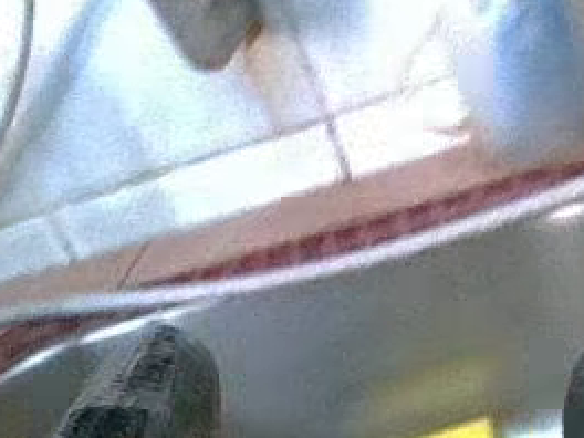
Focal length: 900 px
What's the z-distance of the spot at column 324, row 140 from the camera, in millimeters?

Approx. 516 mm.

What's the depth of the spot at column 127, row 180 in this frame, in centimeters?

Approx. 54.7 cm.

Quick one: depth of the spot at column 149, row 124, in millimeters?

Approx. 529 mm.

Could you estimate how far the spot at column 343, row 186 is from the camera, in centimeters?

Approx. 51.2 cm.

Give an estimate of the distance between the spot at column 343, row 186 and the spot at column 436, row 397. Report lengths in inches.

Approx. 5.1 in.

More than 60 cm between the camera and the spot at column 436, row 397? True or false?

False.

